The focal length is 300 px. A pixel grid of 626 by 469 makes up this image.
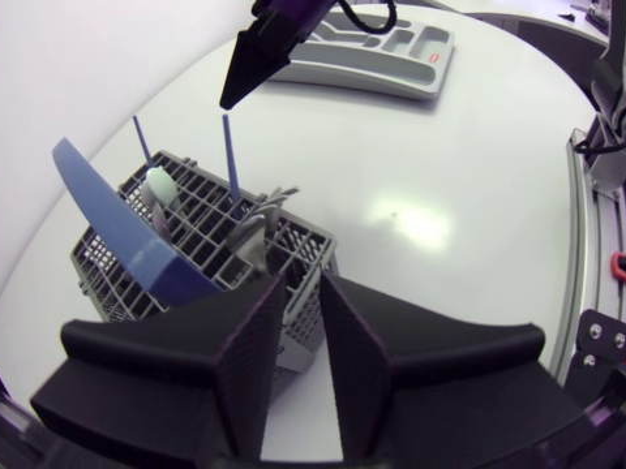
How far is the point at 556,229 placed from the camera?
0.858ft

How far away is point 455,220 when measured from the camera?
0.297m

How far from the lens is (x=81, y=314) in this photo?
1.060 feet

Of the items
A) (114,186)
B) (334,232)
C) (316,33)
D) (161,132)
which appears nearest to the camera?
(334,232)

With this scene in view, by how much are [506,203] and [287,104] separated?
36.8cm

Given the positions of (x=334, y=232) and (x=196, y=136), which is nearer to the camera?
(x=334, y=232)

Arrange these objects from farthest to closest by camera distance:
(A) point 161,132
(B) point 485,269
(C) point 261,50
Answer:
1. (A) point 161,132
2. (B) point 485,269
3. (C) point 261,50

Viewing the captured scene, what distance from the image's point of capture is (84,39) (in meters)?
0.397

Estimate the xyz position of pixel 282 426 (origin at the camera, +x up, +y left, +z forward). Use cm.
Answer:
(-17.5, 2.6, 22.6)

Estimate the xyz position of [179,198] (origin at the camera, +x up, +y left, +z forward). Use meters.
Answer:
(0.029, 0.111, 0.227)

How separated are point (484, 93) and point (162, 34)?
0.760 meters

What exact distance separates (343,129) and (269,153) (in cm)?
11.2

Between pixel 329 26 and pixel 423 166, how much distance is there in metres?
0.443

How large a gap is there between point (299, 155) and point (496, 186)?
0.261 meters

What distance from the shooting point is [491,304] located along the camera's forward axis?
245 millimetres

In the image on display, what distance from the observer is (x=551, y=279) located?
0.238 m

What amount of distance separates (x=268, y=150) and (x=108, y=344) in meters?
0.399

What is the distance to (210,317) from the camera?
60 mm

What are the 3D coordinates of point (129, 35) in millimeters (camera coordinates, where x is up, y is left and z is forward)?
(473, 443, 491)

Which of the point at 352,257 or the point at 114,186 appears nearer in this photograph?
the point at 352,257

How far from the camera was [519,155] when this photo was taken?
0.322m

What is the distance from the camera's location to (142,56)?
1.815ft

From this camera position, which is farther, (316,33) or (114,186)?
(316,33)
